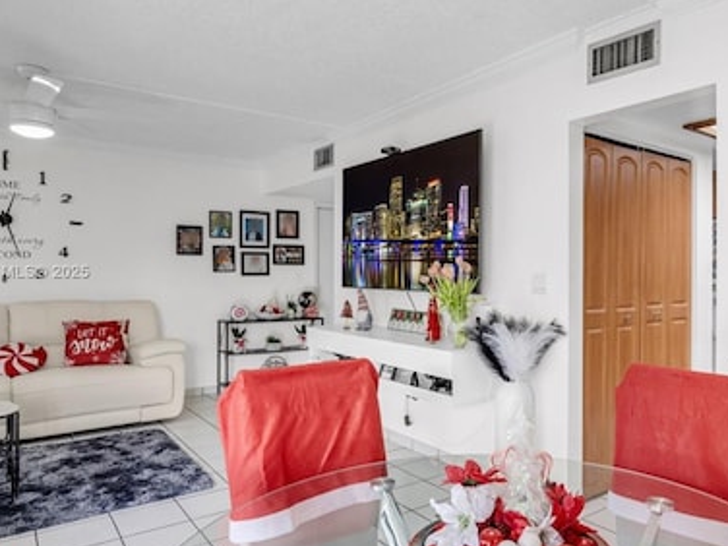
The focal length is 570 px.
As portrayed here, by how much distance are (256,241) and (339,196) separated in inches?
76.7

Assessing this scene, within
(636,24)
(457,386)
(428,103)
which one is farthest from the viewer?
(428,103)

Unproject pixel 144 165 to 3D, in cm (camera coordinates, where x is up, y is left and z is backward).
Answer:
(108, 214, -618)

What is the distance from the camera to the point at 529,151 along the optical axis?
321cm

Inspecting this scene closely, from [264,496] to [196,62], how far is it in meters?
2.67

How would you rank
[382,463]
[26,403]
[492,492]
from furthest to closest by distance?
[26,403]
[382,463]
[492,492]

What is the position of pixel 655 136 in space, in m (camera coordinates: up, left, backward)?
(0.91, -1.93, -3.50)

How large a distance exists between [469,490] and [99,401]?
450 centimetres

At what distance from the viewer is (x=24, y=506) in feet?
11.8

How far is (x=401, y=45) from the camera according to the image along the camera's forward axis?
3.11 m

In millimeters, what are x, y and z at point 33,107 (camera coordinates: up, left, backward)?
(1053, 2043, -4037)

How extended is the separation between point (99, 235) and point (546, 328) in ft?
15.2

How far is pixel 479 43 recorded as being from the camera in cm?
300

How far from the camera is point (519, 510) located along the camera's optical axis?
3.78ft

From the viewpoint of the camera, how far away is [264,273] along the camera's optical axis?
6.78 m

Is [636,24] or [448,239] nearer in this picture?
[636,24]

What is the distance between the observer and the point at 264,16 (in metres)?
2.87

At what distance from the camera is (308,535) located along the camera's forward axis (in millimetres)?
1753

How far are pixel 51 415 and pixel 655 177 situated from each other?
4832 mm

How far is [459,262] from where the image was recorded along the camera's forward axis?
142 inches

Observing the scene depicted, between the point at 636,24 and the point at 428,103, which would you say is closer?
the point at 636,24

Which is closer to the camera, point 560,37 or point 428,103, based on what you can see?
point 560,37

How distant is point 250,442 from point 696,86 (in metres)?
2.26
